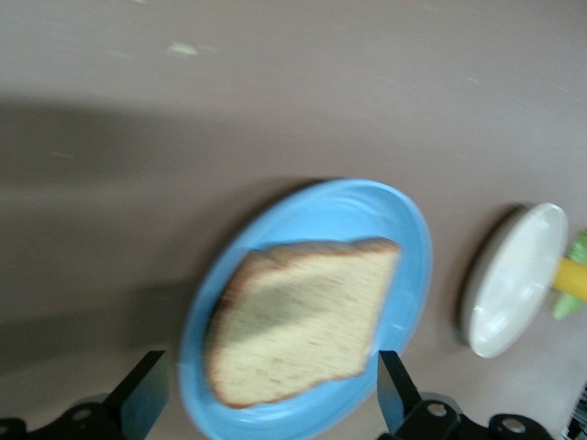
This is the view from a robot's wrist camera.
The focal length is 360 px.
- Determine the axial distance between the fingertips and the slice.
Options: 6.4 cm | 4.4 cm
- 6.4 cm
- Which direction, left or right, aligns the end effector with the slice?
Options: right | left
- right
